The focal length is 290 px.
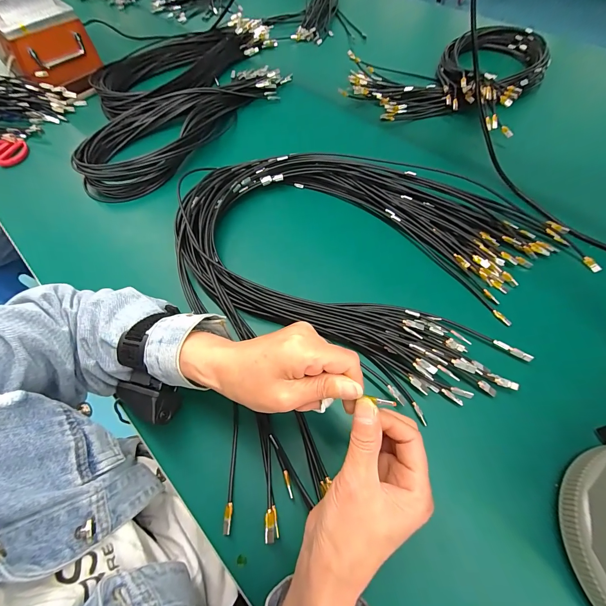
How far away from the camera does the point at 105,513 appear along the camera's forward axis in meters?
0.22

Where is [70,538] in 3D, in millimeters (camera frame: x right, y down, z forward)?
(-156, 157, 194)

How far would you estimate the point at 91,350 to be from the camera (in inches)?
10.65

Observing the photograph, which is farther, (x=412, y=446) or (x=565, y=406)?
(x=565, y=406)

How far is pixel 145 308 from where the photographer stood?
29.1 cm

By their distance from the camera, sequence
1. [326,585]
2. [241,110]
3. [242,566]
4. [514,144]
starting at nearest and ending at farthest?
[326,585]
[242,566]
[514,144]
[241,110]

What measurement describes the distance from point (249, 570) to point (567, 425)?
344 millimetres

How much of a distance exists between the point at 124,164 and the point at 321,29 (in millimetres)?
705

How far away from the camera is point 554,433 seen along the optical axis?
29.8 centimetres

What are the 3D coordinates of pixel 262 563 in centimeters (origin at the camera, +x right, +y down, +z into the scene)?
(-3.7, 23.3, 25.9)

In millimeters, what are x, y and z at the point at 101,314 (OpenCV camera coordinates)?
(-191, 11, 275)

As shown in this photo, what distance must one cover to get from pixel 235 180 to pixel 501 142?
0.48 m

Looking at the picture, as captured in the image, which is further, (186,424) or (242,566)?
(186,424)

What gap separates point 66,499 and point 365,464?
8.07 inches

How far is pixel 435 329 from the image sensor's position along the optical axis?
13.76 inches

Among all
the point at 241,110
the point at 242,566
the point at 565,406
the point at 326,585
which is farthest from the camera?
the point at 241,110

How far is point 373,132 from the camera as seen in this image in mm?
581

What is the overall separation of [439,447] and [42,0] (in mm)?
1150

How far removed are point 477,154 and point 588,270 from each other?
0.28 meters

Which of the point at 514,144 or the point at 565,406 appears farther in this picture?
the point at 514,144

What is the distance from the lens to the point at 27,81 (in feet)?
2.06

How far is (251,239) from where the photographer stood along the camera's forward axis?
1.524 ft

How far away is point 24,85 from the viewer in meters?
0.62
